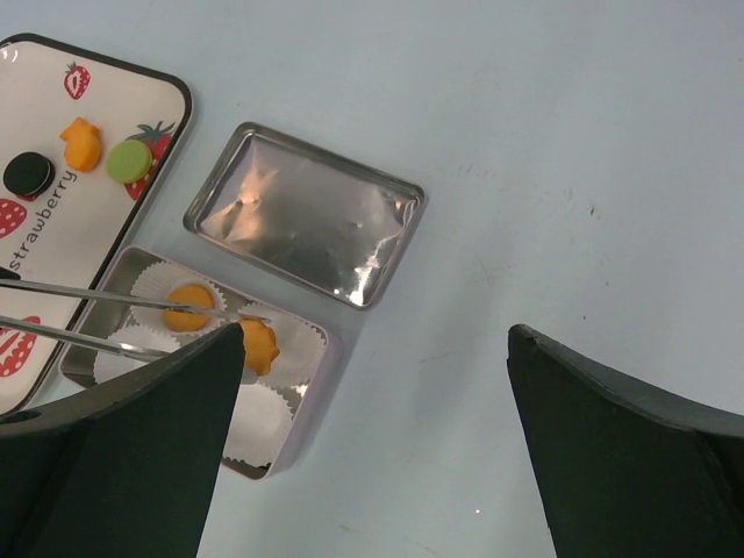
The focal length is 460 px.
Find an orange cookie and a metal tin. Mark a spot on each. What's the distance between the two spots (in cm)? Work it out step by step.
Orange cookie: at (259, 340), depth ≈ 32.3 cm
Metal tin: at (303, 212), depth ≈ 40.0 cm
Gap in the image plane ≈ 10.4 cm
Depth gap = 40.0 − 32.3 = 7.7 cm
Straight-line distance = √(gap in the image plane² + depth gap²) = √(10.4² + 7.7²) = 12.9 cm
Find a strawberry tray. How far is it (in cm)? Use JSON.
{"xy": [61, 235], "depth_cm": 42.8}
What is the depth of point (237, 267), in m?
0.396
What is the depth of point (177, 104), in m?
0.442
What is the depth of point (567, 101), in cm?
39.2
